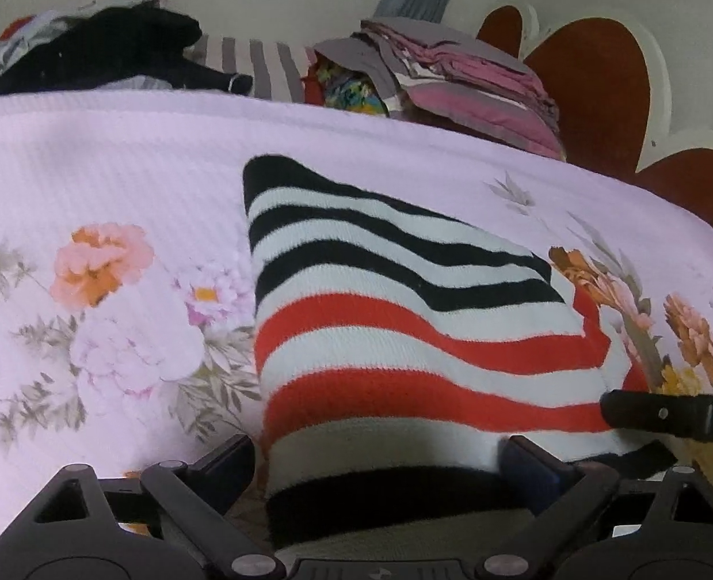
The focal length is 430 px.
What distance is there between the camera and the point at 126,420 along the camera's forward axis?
153mm

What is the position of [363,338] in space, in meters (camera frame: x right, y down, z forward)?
(0.003, 0.017, 0.145)

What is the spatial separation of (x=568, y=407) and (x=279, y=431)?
13.3cm

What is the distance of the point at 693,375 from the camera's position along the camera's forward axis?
0.30 m

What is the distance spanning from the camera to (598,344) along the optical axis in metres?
0.21

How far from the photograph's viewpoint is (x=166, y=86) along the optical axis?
0.77m

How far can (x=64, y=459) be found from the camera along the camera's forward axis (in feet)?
0.43

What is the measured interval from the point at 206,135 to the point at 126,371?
20.4 centimetres

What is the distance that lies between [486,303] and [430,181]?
178 mm

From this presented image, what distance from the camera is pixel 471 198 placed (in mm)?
360

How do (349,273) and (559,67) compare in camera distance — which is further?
(559,67)

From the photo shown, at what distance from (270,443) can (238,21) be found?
68.03 inches

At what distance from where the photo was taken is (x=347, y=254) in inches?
7.23

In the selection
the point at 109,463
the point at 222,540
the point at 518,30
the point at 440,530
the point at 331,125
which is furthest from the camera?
the point at 518,30

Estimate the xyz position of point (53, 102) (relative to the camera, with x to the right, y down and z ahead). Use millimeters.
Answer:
(-271, -176, 287)

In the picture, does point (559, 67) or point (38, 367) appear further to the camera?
point (559, 67)

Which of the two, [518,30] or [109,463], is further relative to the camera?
[518,30]

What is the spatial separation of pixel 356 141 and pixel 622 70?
1.11 meters

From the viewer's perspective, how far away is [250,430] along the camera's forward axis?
0.17 meters

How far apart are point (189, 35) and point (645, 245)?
120.0 centimetres

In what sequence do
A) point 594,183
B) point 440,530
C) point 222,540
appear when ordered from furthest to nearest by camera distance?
point 594,183 > point 440,530 > point 222,540

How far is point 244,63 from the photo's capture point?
1.22 m

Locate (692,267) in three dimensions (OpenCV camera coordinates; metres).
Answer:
(0.452, -0.045, 0.453)
